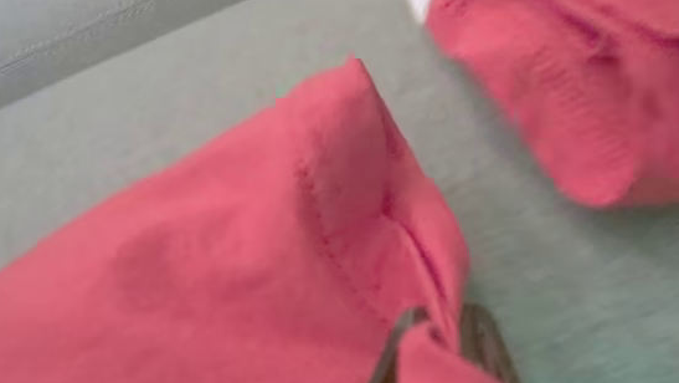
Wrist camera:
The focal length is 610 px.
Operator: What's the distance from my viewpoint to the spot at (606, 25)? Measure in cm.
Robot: About 11.9 centimeters
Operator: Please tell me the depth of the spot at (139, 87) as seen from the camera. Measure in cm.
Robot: About 26.8 centimeters
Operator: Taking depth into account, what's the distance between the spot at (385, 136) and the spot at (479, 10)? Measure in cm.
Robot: About 6.5 centimeters
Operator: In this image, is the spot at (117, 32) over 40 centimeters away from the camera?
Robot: Yep
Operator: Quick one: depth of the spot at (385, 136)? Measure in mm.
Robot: About 129 millimeters
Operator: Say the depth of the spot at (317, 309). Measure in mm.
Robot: About 117 millimeters
